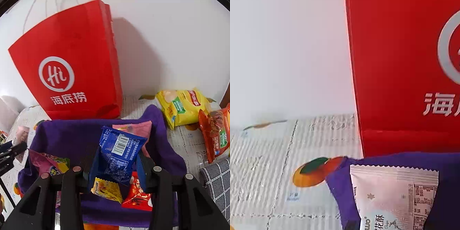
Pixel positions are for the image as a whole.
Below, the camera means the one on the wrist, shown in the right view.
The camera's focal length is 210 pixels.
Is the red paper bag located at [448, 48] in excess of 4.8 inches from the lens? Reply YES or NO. YES
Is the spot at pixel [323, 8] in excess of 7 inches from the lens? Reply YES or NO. YES
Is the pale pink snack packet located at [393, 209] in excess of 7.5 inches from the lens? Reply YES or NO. NO
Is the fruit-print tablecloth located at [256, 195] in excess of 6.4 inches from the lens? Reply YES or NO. YES
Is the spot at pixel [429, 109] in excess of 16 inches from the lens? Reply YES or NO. NO
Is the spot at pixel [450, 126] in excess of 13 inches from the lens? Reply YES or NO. NO
